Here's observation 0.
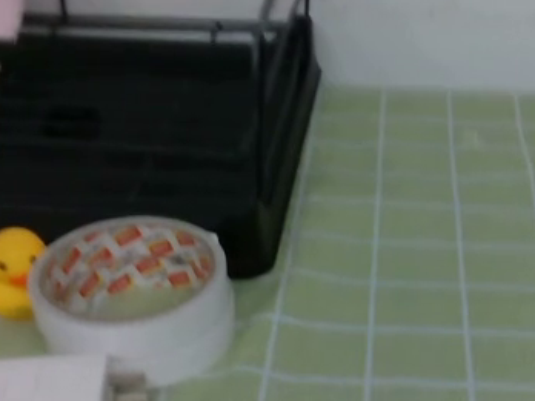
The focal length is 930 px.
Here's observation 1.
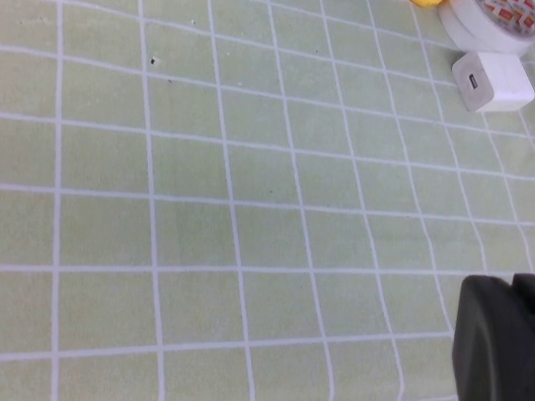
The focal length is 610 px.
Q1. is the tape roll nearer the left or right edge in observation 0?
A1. left

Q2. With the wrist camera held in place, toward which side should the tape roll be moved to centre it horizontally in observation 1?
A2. left

